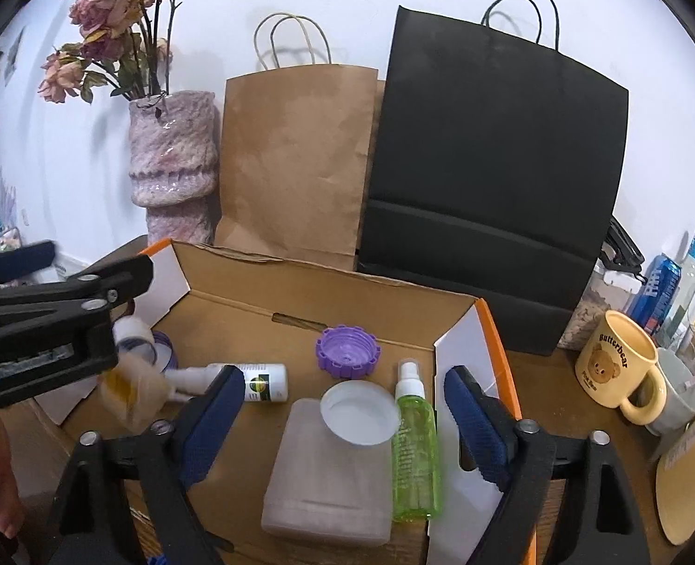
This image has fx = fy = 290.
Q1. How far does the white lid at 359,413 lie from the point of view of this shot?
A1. 0.155 m

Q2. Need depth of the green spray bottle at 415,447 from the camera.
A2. 0.145 m

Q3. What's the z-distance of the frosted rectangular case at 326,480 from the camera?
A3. 0.116 m

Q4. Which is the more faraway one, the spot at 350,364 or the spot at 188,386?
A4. The spot at 350,364

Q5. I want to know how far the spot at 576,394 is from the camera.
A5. 0.216 m

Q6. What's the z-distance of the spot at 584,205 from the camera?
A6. 0.195 m

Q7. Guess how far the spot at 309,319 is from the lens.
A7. 0.277 m

